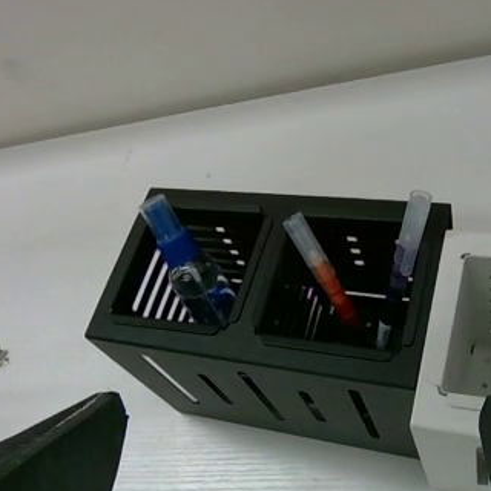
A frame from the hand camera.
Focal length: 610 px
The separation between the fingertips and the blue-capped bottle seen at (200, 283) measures 23.3 centimeters.
